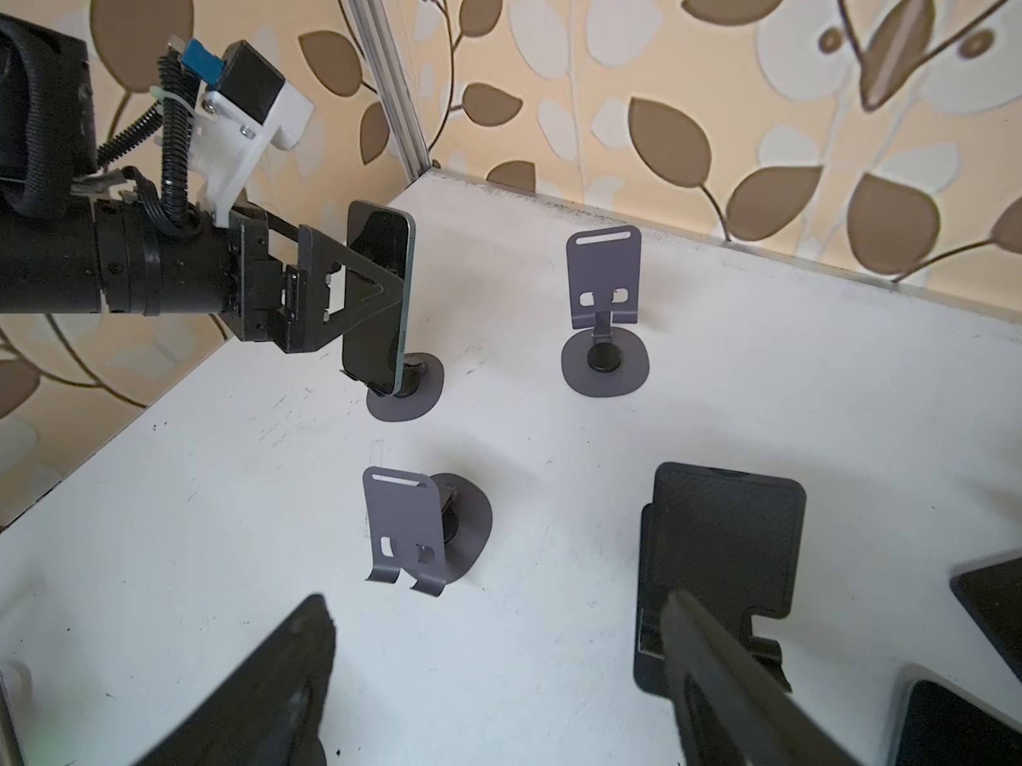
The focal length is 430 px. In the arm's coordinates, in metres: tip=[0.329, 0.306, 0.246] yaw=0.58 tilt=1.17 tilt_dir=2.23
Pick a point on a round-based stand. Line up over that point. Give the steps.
Round-based stand: pixel (591, 381)
Spot straight below the gripper: (558, 706)
Error right in the picture ≈ 0.054 m
Error up in the picture ≈ 0.234 m
Picture right, in the arm's axes = (cos(yaw), sin(yaw)) = (cos(0.58), sin(0.58)) = (0.836, 0.548)
Picture up, in the arm's axes = (-sin(yaw), cos(yaw)) = (-0.548, 0.836)
Move = error right * picture right + error up * picture up = 0.054 * (0.836, 0.548) + 0.234 * (-0.548, 0.836) = (-0.083, 0.225) m
Goal = tip + move = (0.329, 0.306) + (-0.083, 0.225) = (0.246, 0.531) m
Distance to move = sqrt((-0.083)^2 + 0.225^2) = 0.240 m
Lined up to begin with (within 0.02 m)? 0.240 >= 0.02, so no
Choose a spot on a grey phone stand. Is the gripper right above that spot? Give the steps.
Grey phone stand: pixel (429, 514)
Spot straight below the gripper: (558, 706)
Error right in the picture ≈ -0.073 m
Error up in the picture ≈ 0.093 m
Picture right, in the arm's axes = (cos(yaw), sin(yaw)) = (cos(0.58), sin(0.58)) = (0.836, 0.548)
Picture up, in the arm's axes = (-sin(yaw), cos(yaw)) = (-0.548, 0.836)
Move = error right * picture right + error up * picture up = -0.073 * (0.836, 0.548) + 0.093 * (-0.548, 0.836) = (-0.112, 0.038) m
Goal = tip + move = (0.329, 0.306) + (-0.112, 0.038) = (0.217, 0.344) m
Distance to move = sqrt((-0.112)^2 + 0.038^2) = 0.118 m
Lined up (within 0.02 m)? 0.118 >= 0.02, so no
